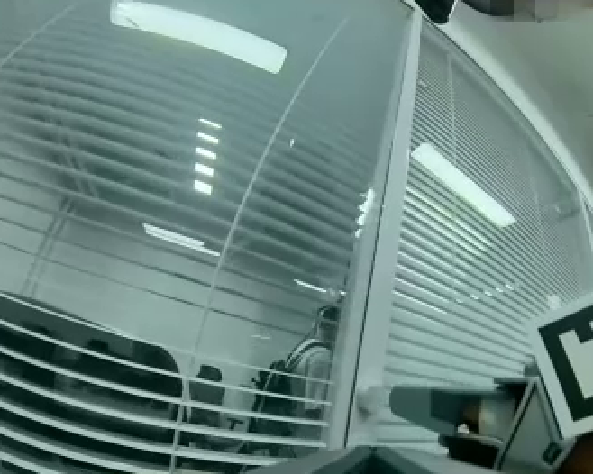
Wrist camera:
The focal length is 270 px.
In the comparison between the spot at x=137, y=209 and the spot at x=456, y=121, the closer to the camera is the spot at x=137, y=209.
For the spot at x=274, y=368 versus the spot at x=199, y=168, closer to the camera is the spot at x=274, y=368.
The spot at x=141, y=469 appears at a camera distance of 18 cm.
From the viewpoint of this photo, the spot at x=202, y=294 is 28 cm away.
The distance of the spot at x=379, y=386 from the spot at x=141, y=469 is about 24 cm.
